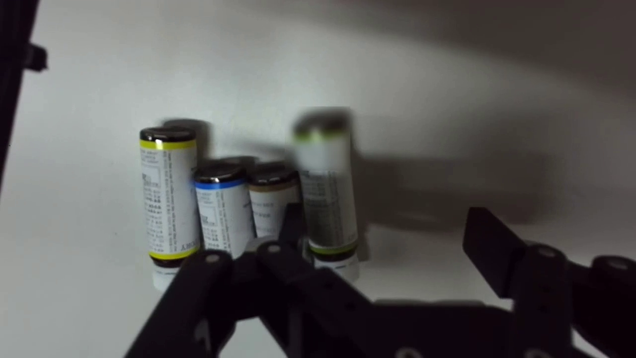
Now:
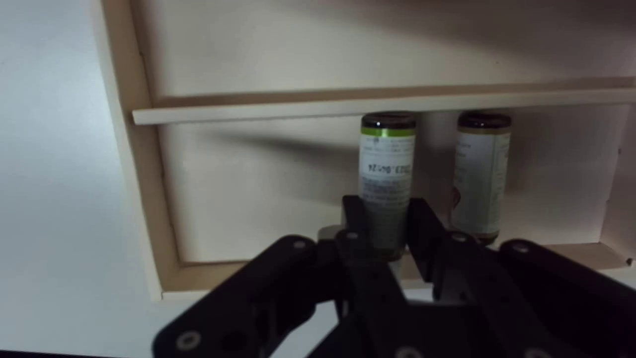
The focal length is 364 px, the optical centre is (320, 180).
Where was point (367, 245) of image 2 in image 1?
on the gripper
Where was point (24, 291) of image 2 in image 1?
out of view
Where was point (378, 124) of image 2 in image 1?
moved
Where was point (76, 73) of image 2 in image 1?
out of view
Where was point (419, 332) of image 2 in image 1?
on the gripper
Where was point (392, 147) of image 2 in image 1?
moved
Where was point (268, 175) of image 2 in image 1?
out of view
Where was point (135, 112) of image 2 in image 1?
out of view
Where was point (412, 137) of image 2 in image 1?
moved
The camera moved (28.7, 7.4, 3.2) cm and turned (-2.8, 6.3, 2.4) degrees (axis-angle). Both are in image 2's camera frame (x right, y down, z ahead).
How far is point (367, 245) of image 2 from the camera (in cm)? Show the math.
Same point in image 1: it moves with the camera, so can't triangulate
Depth ≈ 12.2 cm
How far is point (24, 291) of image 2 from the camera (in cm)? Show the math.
Same point in image 1: out of view, so can't triangulate
Depth ≈ 20.6 cm
